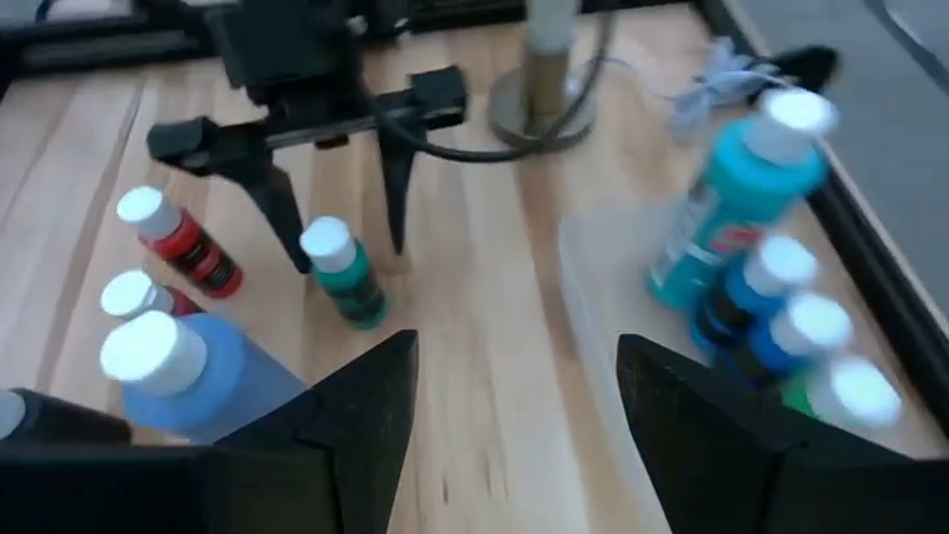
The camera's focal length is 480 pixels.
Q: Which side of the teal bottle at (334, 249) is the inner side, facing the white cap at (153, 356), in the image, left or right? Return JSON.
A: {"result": "left"}
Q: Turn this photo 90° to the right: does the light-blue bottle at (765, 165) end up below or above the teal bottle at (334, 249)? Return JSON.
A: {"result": "below"}
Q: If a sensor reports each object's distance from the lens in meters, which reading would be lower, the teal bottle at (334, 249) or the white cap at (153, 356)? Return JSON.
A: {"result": "the white cap"}
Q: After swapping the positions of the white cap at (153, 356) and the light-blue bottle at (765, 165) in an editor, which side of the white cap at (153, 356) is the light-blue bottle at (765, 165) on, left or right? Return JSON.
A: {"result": "left"}
